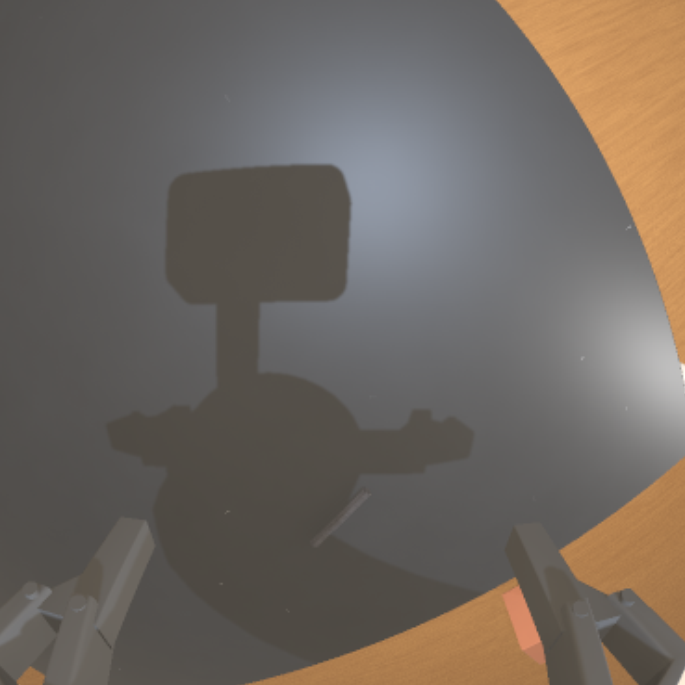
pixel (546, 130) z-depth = 17.5 centimeters
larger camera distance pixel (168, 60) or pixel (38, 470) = pixel (38, 470)
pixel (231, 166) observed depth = 18.0 centimeters
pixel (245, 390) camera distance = 21.8 centimeters
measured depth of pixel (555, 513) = 25.7 centimeters
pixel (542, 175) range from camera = 18.3 centimeters
